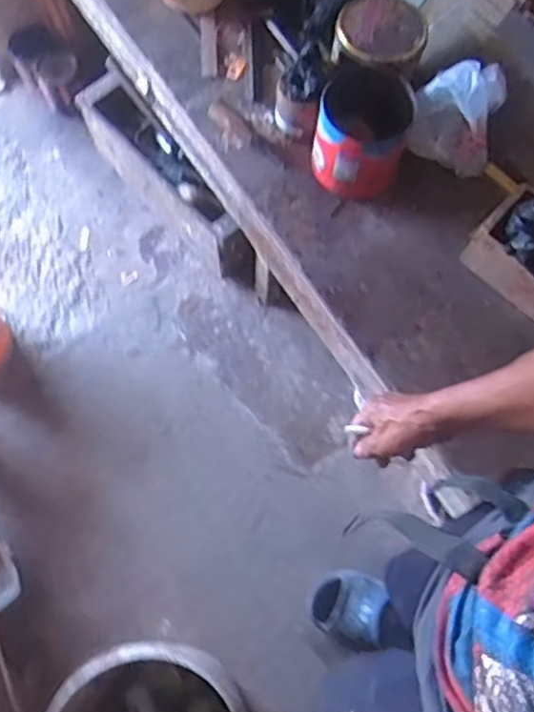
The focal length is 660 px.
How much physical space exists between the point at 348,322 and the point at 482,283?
0.233 m

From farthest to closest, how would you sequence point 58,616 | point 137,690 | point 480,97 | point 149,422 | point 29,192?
point 29,192 > point 149,422 > point 58,616 > point 137,690 > point 480,97

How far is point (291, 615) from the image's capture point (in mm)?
1373

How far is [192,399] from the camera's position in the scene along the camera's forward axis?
146.7 cm

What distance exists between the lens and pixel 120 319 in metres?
1.548

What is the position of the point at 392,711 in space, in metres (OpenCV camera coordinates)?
(0.129, 0.368, 0.712)

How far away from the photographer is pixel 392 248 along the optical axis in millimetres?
1110

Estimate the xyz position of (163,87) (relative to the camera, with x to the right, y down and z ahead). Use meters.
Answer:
(-0.194, -0.505, 1.220)

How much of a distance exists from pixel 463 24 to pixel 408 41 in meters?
0.132

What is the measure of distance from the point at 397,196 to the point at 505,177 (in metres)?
0.187

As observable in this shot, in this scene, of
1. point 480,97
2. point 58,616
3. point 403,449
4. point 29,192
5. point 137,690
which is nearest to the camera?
point 403,449

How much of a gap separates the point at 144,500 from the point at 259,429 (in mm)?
291

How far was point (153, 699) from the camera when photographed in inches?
47.26

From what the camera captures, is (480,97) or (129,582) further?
(129,582)

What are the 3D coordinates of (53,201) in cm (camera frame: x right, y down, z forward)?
(-54.2, -39.3, 165.6)

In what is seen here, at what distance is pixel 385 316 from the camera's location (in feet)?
3.554

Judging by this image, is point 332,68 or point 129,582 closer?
point 332,68

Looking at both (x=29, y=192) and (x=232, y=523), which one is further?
(x=29, y=192)

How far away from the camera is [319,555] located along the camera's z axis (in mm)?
1382

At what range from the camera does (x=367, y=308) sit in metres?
1.084

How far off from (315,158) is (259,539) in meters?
0.779

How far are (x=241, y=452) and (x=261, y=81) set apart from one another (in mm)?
756

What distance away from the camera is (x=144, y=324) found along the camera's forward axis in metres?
1.535
